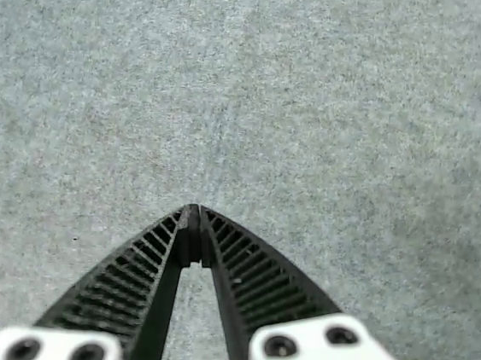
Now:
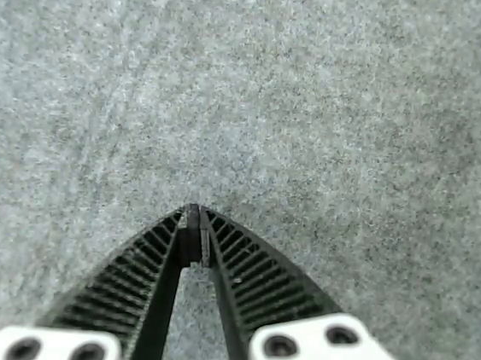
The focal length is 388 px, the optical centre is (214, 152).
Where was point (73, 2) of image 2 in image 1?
[182, 166]
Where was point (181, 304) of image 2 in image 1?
hidden
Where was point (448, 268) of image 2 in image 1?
[370, 265]
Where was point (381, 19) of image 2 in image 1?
[319, 154]
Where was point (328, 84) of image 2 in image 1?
[300, 186]
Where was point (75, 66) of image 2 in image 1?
[186, 193]
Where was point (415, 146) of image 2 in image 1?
[345, 209]
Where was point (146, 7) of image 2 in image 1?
[214, 163]
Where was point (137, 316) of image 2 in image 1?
on the gripper
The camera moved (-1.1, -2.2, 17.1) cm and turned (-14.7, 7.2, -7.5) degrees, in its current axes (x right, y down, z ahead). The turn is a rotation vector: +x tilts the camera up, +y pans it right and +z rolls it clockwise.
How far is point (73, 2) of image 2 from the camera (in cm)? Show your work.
Same point in image 1: (182, 166)
Lens distortion: small
Corrected for the turn = (182, 166) rotated by (14.7, -7.2, 7.5) degrees = (136, 57)
Disparity in x = 136 - 73 = 63 px
Pixels from centre = 136 - 214 = -78 px
Depth = (focal length × move right - pixels from centre × move ahead) / disparity = (388 × (-1.1) - (-78) × 17.1) / 63 = (-426.8 - (-1333.8)) / 63 = 907 / 63 = 14.4 cm
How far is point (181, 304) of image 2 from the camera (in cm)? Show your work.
Same point in image 1: hidden, so can't triangulate
Depth by eye ≈ 13.4 cm
